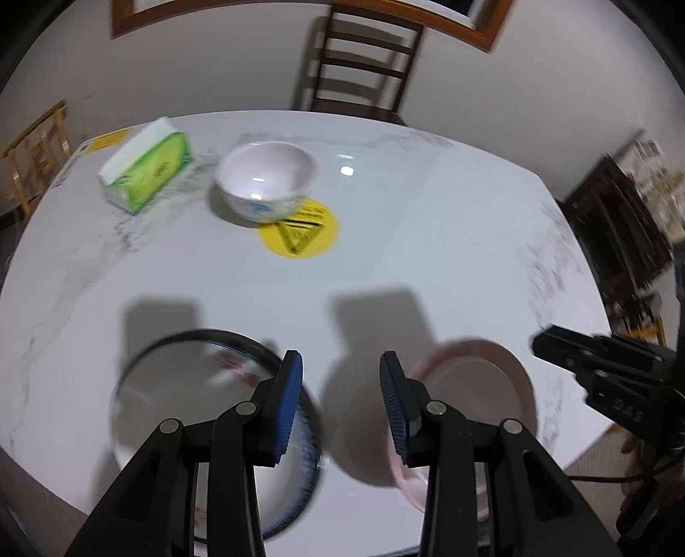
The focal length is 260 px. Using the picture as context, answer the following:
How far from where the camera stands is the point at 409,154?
1.459 ft

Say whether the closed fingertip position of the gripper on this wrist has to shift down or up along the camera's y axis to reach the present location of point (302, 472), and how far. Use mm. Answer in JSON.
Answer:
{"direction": "down", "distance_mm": 102}

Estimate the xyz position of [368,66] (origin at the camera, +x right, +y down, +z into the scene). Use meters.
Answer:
(0.096, -0.798, 0.679)

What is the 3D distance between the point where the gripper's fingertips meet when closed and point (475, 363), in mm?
129

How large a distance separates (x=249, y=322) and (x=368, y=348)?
0.122m

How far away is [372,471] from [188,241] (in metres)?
0.322

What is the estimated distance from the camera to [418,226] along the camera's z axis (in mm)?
355

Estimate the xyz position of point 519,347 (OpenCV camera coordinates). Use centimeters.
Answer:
(24.6, 7.8, 29.8)

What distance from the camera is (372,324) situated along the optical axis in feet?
0.903

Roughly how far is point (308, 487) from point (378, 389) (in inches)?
4.62

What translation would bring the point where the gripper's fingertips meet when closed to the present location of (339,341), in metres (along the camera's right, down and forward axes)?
(-0.002, 0.015, 0.130)

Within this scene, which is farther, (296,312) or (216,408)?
(296,312)

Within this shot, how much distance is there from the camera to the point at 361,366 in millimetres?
253

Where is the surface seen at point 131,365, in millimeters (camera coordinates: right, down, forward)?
(-183, 64, 169)

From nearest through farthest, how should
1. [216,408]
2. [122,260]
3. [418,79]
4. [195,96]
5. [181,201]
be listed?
[216,408] < [122,260] < [181,201] < [195,96] < [418,79]

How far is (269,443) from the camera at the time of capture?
0.066 metres

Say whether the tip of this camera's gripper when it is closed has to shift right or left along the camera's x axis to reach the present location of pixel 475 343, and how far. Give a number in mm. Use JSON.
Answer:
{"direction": "right", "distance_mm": 110}

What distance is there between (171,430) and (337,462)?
192 mm

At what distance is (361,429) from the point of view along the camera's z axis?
0.738ft

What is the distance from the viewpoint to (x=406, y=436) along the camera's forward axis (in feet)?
0.226

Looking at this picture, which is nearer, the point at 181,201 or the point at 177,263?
the point at 177,263

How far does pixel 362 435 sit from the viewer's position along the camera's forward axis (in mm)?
222

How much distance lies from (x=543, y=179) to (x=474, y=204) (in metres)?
1.662

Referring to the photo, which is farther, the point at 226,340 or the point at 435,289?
the point at 435,289

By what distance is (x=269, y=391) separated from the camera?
9.0 centimetres

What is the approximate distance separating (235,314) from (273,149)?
211 mm

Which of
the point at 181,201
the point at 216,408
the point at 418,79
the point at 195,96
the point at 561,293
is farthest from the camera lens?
the point at 418,79
